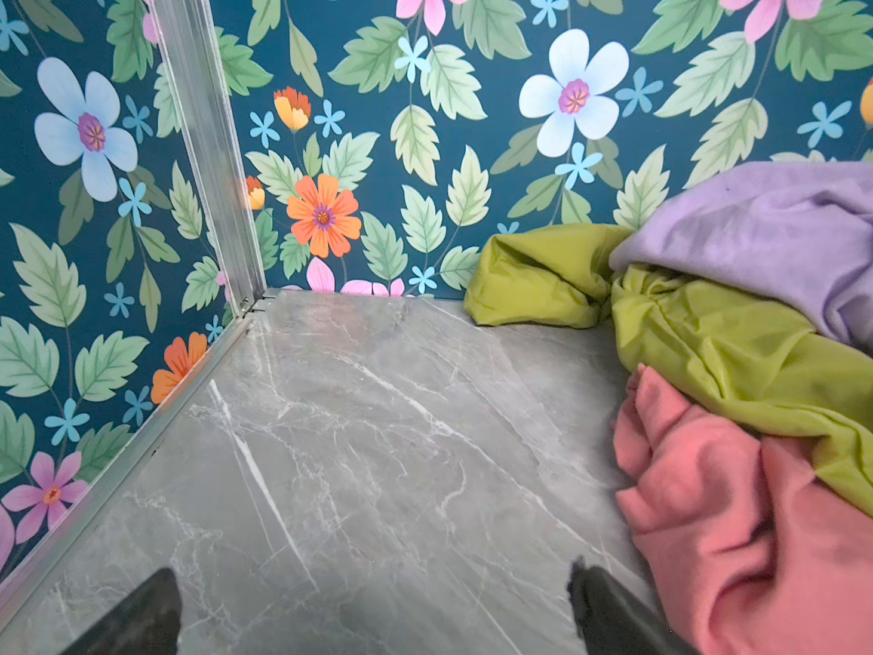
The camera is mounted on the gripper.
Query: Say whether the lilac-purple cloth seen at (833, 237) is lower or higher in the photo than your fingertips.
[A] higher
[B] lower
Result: A
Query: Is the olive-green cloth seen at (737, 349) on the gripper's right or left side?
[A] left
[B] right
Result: B
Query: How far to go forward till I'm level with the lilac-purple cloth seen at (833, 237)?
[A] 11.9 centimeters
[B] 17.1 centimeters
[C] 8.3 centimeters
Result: B
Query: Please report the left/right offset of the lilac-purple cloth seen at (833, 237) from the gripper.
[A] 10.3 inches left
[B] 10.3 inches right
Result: B
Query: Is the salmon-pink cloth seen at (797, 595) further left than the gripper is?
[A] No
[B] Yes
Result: A
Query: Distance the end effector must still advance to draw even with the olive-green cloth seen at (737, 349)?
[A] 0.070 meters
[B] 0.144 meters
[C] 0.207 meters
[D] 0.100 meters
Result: B
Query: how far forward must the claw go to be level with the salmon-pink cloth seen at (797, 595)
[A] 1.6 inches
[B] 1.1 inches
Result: A
